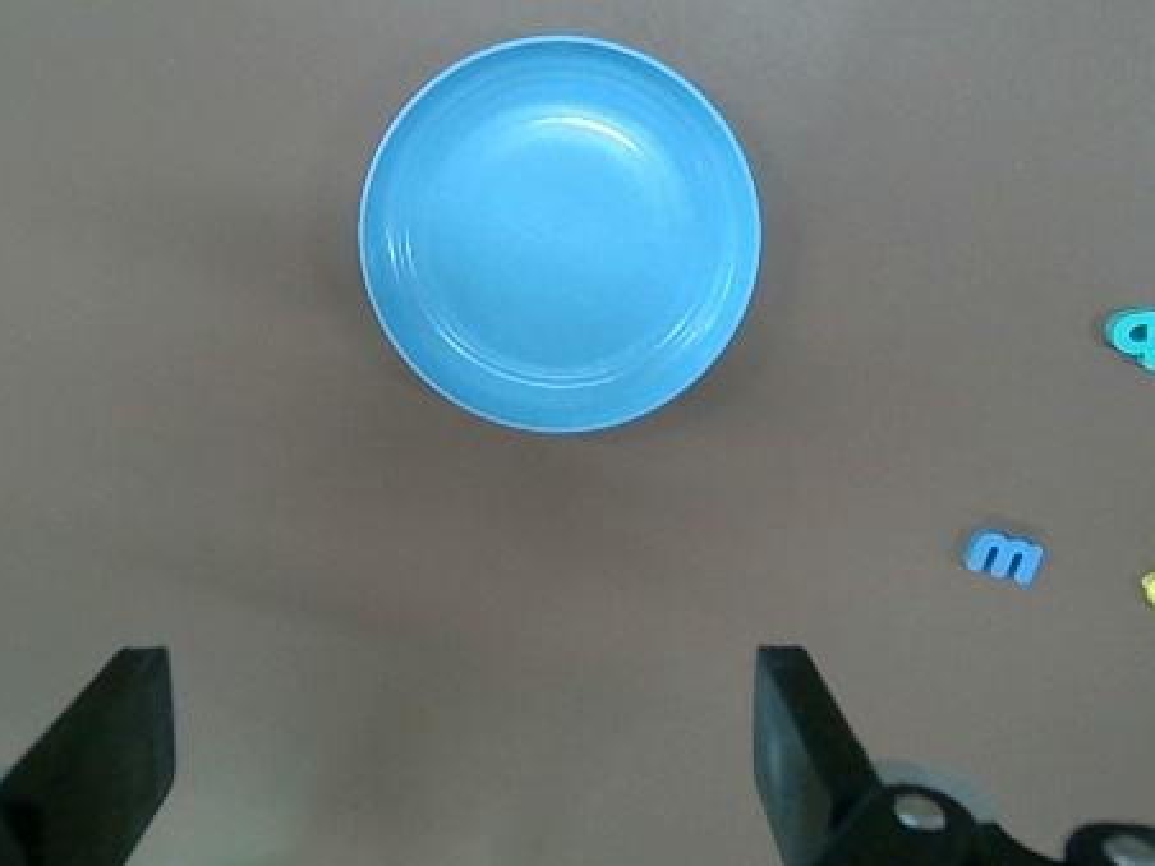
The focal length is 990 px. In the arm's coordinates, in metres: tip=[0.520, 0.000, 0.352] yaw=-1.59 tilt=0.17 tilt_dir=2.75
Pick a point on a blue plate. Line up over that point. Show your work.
Blue plate: pixel (558, 233)
Where the gripper would land: (551, 248)
Gap right in the picture ≈ 0.004 m
Gap up in the picture ≈ 0.007 m
Picture right, in the arm's axes = (cos(yaw), sin(yaw)) = (cos(-1.59), sin(-1.59)) = (-0.019, -1.000)
Picture up, in the arm's axes = (-sin(yaw), cos(yaw)) = (1.000, -0.019)
Move = gap right · picture right + gap up · picture up = 0.004 · (-0.019, -1.000) + 0.007 · (1.000, -0.019) = (0.007, -0.004) m
New position = tip + move = (0.520, 0.000) + (0.007, -0.004) = (0.527, -0.004) m
Length of the move = √(0.007² + (-0.004)²) = 0.008 m
Lined up to begin with (within 0.02 m)? 0.008 < 0.02, so yes
